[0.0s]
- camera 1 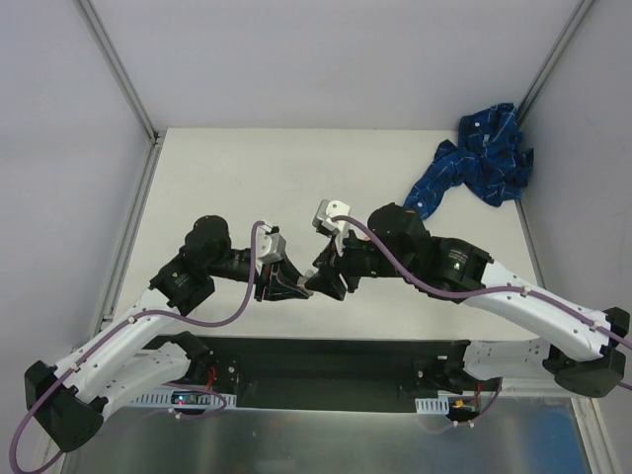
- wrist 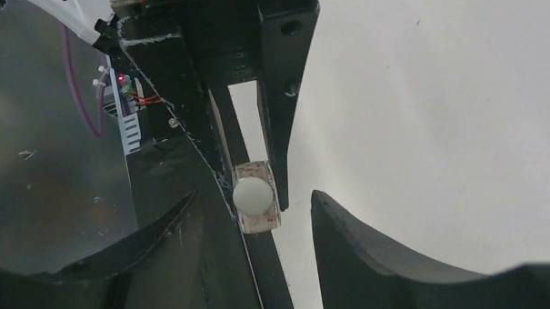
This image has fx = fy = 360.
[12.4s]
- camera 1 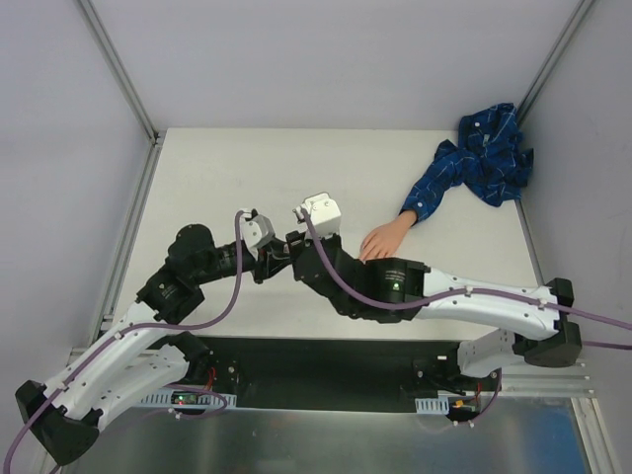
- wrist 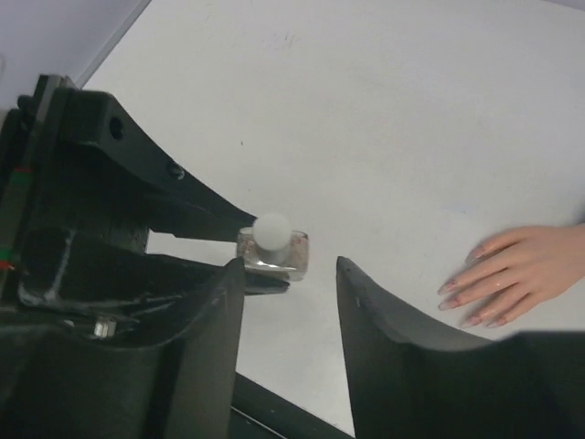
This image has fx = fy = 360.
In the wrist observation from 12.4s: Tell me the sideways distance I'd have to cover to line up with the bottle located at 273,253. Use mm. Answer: 7 mm to the left
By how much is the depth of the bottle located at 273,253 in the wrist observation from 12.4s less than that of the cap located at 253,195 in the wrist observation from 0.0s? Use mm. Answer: 27 mm
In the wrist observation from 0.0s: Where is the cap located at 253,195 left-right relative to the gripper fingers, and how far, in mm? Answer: 2 mm to the left
